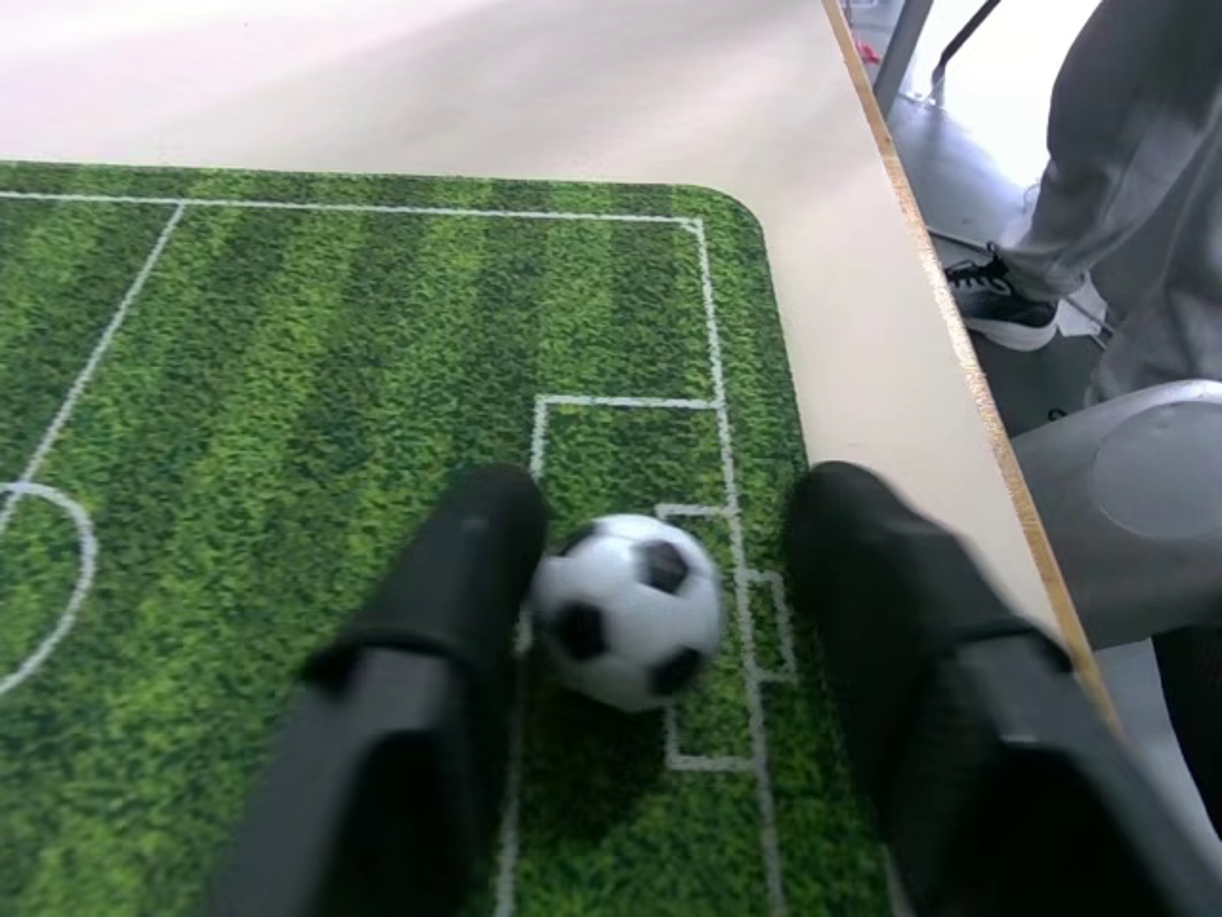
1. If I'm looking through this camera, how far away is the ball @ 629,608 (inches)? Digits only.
3
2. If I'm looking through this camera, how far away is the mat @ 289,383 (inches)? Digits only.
5
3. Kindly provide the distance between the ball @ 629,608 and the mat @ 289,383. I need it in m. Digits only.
0.08
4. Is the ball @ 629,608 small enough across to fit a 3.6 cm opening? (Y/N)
Y
